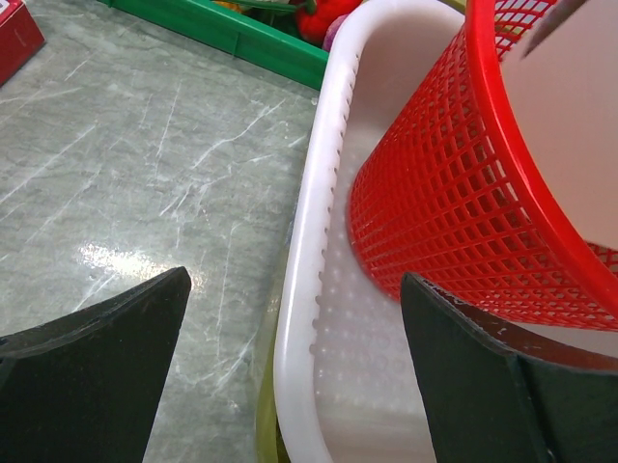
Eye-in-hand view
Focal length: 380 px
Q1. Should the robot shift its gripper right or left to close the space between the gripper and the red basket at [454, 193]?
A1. right

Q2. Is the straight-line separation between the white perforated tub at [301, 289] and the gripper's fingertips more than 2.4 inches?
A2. no

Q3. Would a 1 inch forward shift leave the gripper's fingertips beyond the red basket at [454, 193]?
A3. no

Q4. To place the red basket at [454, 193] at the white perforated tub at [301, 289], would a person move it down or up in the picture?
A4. down

